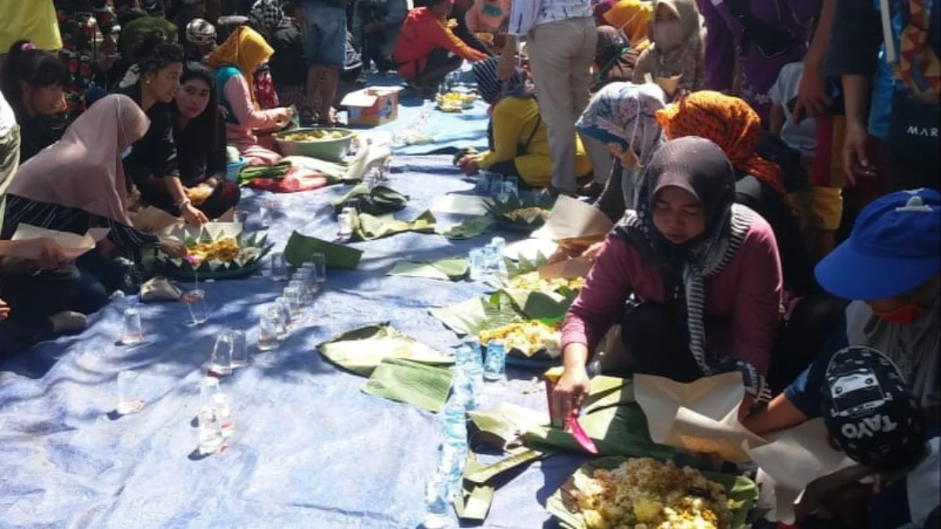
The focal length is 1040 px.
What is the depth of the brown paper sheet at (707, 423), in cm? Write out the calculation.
Edge pixels: (652, 440), (766, 440)
Physical span ≈ 27.3 cm
Span in pixels = 766 - 652 = 114 px
Depth = focal length * physical span / span in pixels = 1040 * 27.3 / 114 = 249.1 cm
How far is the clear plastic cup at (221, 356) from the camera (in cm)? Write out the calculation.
Edge pixels: (221, 333), (220, 376)
Physical span ≈ 14.5 cm
Span in pixels = sqrt((221 - 220)^2 + (376 - 333)^2) = 43 px
Depth = focal length * physical span / span in pixels = 1040 * 14.5 / 43 = 350.7 cm
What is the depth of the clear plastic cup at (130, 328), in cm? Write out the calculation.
Edge pixels: (132, 308), (132, 344)
Physical span ≈ 13.4 cm
Span in pixels = 344 - 308 = 36 px
Depth = focal length * physical span / span in pixels = 1040 * 13.4 / 36 = 387.1 cm
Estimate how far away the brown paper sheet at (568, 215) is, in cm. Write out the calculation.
Edge pixels: (532, 236), (612, 223)
Physical span ≈ 30.8 cm
Span in pixels = sqrt((612 - 532)^2 + (236 - 223)^2) = 81 px
Depth = focal length * physical span / span in pixels = 1040 * 30.8 / 81 = 395.5 cm
